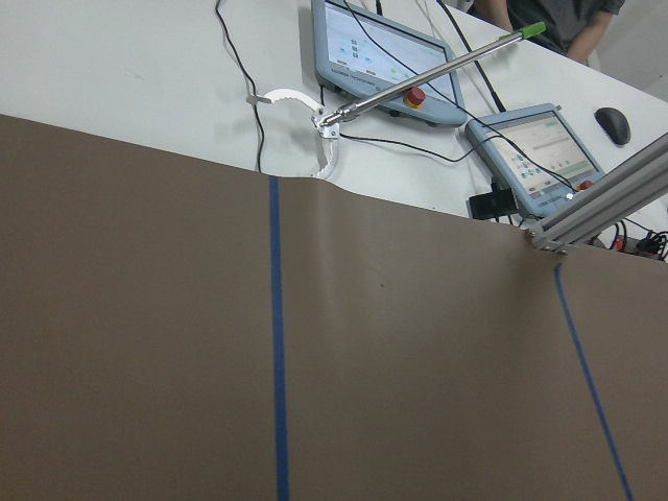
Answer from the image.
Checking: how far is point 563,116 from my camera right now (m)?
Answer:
around 1.115m
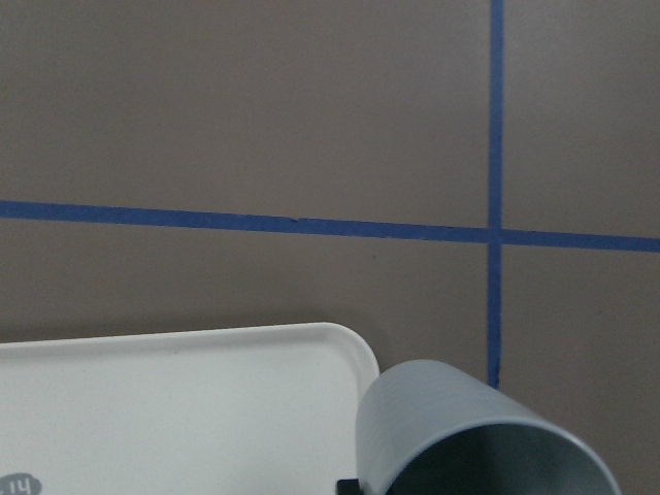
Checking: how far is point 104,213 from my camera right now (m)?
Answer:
around 0.313m
